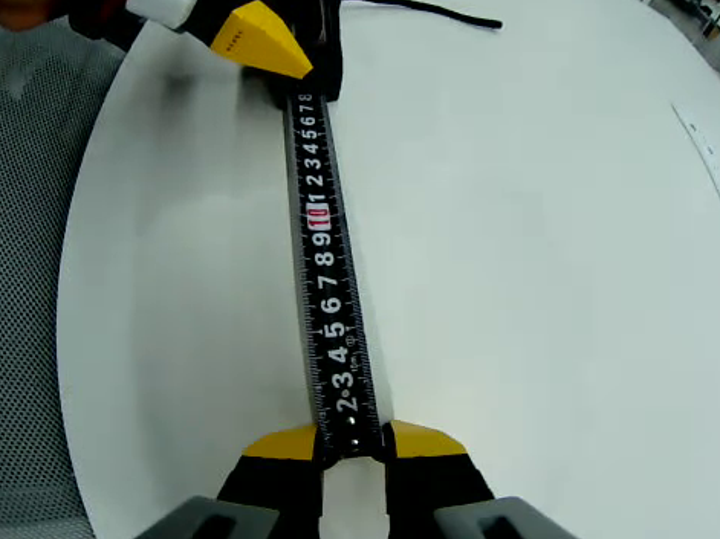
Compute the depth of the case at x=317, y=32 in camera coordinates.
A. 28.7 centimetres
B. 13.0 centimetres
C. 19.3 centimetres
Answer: B
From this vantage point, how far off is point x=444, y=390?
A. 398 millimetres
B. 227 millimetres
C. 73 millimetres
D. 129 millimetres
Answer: D
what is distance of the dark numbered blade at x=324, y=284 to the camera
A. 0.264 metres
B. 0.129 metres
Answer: B
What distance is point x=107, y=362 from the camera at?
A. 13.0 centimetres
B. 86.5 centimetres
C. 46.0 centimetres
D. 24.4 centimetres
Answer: A
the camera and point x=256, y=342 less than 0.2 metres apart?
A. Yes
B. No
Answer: A
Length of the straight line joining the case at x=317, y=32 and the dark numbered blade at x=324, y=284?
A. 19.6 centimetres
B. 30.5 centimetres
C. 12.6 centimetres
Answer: C
